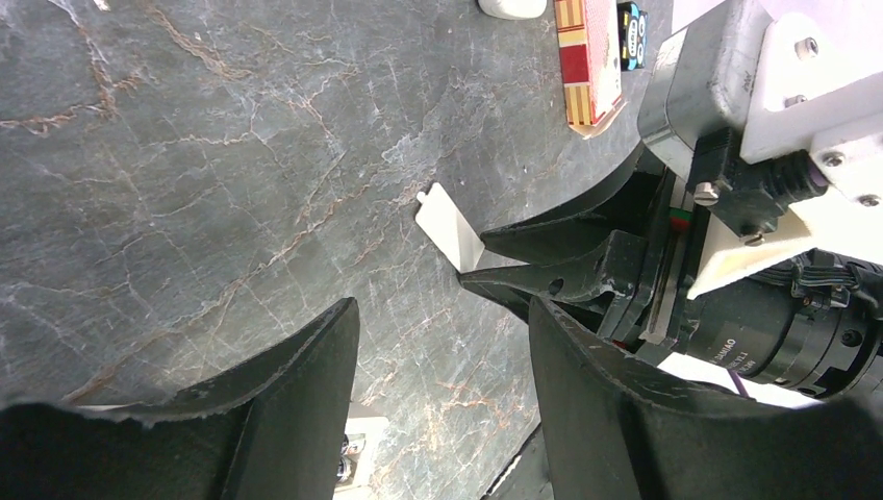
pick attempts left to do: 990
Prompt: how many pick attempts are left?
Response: 990 pick attempts

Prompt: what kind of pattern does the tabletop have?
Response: it has a marble-like look with thin, light and brownish veins running through it.

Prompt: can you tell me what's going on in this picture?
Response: a black robot gripper is at a small flat white piece on a grey surface, with a few other items around the edges and another pair of dark gripper fingers in the foreground.

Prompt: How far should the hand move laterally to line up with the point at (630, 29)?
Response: Right 15.7 cm

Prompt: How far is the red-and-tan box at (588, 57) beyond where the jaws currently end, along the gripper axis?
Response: 21.9 cm

